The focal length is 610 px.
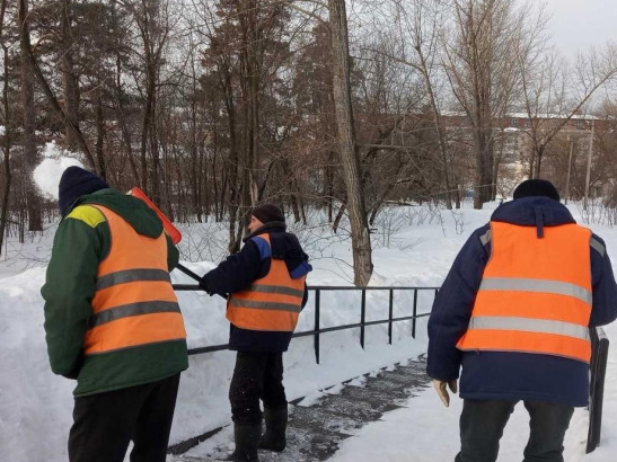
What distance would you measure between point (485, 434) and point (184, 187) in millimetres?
31621

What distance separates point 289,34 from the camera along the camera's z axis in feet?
43.0

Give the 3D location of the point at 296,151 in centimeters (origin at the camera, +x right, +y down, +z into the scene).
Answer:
(-30, -192, 1472)

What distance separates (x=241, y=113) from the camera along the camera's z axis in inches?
597

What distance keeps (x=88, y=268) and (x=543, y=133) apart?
3484 cm

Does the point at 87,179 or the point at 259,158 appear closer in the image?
the point at 87,179

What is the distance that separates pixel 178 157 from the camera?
95.4 ft

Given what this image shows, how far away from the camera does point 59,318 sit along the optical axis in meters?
2.18

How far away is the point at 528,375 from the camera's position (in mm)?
2210

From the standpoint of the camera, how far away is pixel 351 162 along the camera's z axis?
981cm

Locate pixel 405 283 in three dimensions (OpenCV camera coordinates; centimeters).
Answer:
(172, 93, 1078)

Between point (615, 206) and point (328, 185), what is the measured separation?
1563cm

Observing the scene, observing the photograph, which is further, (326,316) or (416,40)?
(416,40)

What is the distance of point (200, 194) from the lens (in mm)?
30778

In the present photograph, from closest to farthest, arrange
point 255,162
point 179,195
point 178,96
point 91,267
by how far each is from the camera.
1. point 91,267
2. point 255,162
3. point 178,96
4. point 179,195

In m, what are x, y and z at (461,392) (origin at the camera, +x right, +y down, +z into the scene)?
(0.59, 0.62, 2.32)

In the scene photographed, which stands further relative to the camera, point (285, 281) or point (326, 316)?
point (326, 316)

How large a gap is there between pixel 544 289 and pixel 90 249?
1.66 meters

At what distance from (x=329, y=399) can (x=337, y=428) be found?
2.91 ft

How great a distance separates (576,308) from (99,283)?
177 centimetres

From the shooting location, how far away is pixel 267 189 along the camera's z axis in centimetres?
1647

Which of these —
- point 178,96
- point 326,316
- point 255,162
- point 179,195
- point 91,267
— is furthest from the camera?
point 179,195

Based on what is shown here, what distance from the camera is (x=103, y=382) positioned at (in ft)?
7.28
